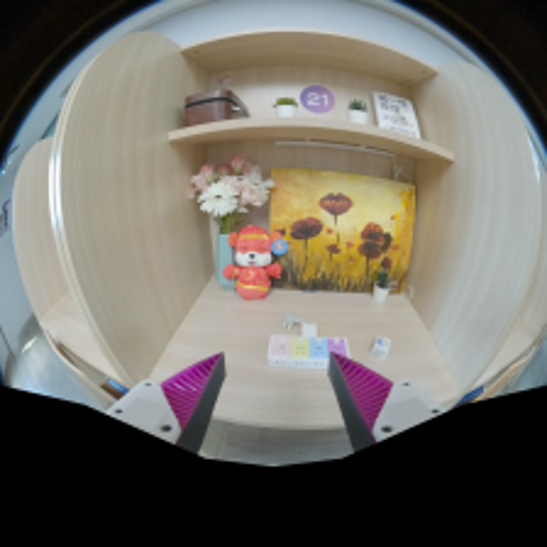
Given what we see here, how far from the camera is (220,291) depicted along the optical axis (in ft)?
2.426

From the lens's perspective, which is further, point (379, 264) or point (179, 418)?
point (379, 264)

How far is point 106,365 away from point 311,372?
547 mm

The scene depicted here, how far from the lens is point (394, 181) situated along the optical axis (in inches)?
22.75

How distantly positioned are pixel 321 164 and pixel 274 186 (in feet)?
0.575

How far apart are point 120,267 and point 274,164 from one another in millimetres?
559

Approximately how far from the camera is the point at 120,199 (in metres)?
0.310

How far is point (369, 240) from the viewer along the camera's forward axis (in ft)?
2.132

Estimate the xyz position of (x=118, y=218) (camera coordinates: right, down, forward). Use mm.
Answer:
(-294, -102, 314)

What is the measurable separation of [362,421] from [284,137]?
698 millimetres

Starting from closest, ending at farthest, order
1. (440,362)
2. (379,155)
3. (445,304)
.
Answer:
(440,362), (445,304), (379,155)

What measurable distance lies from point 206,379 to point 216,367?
18mm

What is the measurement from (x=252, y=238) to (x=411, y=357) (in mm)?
569

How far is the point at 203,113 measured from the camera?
1.254 feet

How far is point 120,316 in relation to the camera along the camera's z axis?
33.4cm

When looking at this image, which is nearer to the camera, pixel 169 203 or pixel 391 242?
pixel 169 203

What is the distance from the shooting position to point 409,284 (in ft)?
2.193

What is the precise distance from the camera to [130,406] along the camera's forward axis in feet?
0.217

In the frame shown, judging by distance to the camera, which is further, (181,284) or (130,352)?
(181,284)

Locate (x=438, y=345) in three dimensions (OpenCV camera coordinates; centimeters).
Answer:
(46.8, 20.7, 44.2)

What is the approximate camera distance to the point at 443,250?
0.459 m

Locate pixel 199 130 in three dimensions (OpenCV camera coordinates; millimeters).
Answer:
(-178, -338, 401)

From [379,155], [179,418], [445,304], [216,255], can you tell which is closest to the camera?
[179,418]
